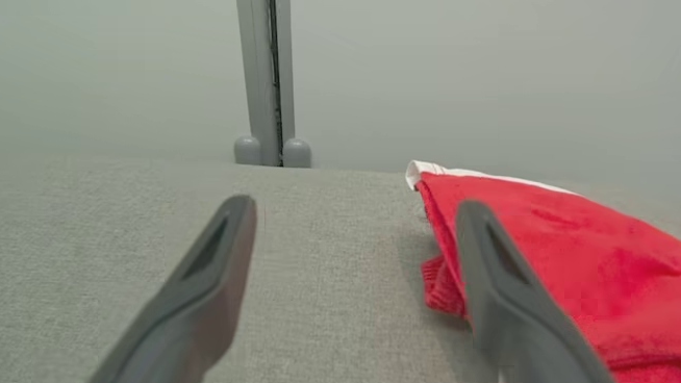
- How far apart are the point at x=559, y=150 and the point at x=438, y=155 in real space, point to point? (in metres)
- 0.166 m
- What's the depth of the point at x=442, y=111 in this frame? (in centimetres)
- 68.9 cm
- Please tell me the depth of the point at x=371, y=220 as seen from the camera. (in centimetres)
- 37.1 cm
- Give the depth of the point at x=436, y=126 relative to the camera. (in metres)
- 0.700 m
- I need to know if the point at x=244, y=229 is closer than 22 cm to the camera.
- Yes
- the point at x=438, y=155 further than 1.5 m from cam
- No
